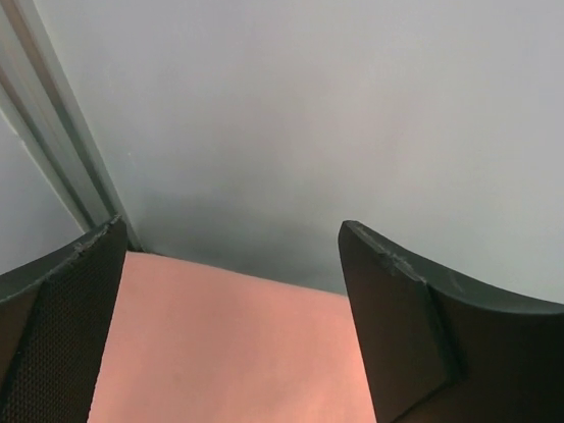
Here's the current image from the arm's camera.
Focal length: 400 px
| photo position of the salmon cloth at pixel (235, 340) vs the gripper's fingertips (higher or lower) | Lower. |
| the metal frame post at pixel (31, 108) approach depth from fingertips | 0.10 m. |
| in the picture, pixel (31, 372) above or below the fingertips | Below. |
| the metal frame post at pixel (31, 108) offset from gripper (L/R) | Left: 0.12 m. |
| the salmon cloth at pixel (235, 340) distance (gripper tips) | 0.13 m. |
